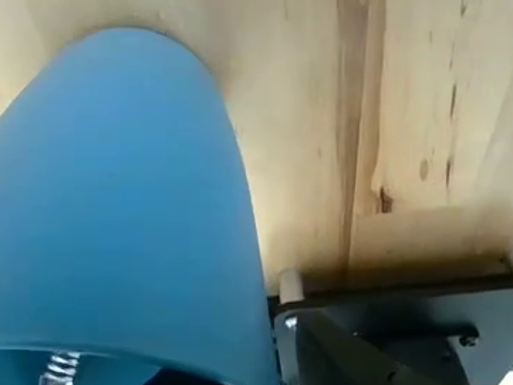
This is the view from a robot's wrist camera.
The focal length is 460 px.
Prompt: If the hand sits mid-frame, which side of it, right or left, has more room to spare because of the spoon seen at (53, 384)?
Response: Right

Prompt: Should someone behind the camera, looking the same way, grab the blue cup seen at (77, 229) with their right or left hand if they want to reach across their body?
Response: Right

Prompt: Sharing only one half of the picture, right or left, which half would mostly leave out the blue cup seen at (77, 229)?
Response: Right

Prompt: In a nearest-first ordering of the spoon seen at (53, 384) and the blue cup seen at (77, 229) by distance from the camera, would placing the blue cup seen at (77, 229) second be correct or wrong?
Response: Wrong

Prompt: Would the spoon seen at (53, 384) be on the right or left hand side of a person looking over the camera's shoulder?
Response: Left

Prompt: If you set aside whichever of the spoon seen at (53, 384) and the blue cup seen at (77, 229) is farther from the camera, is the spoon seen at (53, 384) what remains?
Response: No

